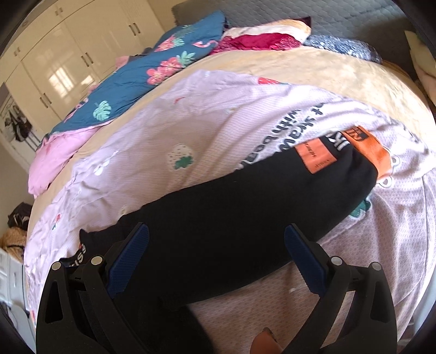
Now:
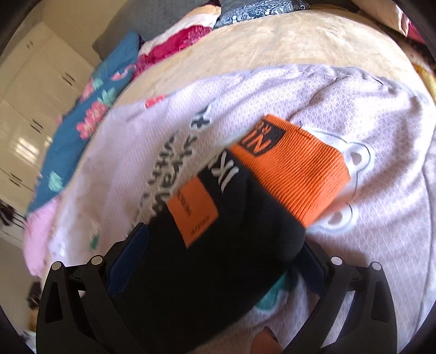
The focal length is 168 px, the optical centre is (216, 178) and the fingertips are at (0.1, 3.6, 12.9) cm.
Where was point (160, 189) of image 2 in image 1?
[288, 137]
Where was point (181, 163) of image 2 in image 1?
[305, 128]
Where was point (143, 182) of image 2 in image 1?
[266, 129]
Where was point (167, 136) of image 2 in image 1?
[290, 109]
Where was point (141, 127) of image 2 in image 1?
[260, 94]
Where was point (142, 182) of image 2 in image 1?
[265, 129]
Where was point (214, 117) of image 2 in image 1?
[326, 113]
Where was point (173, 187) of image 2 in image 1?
[298, 139]
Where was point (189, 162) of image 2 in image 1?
[310, 130]
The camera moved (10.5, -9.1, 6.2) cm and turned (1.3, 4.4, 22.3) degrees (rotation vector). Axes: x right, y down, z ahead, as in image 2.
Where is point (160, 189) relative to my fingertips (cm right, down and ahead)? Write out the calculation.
Match in image 1: (288, 137)
Lens distortion: too large to triangulate
Estimated depth ≈ 15.4 cm
Right of the camera ≈ -5.4 cm
Down from the camera ≈ 1.0 cm
From the fingertips = (right, down, depth) − fingertips = (-5.4, 1.0, 15.4) − (0.1, 3.6, 12.9) = (-5.5, -2.6, 2.5) cm
Would the fingertips close on that exact spot? no
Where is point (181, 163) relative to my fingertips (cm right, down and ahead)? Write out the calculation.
Match in image 1: (305, 128)
Lens distortion: too large to triangulate
Estimated depth ≈ 15.2 cm
Right of the camera = (x − centre x) × depth / focal length = (181 − 216) × 15.2 / 168 = -3.2 cm
Down from the camera = (y − centre y) × depth / focal length = (163 − 178) × 15.2 / 168 = -1.4 cm
From the fingertips = (right, down, depth) − fingertips = (-3.2, -1.4, 15.2) − (0.1, 3.6, 12.9) = (-3.3, -5.0, 2.3) cm
Would the fingertips close on that exact spot? no
